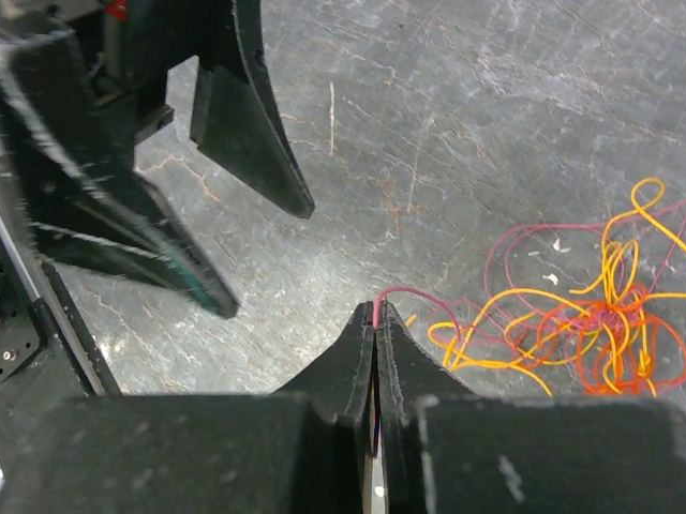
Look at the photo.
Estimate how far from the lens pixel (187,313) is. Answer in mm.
Around 434mm.
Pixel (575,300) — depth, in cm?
It's 31.9cm away.
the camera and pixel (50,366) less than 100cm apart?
yes
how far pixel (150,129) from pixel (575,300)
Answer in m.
roughly 0.289m
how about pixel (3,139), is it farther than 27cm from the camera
no
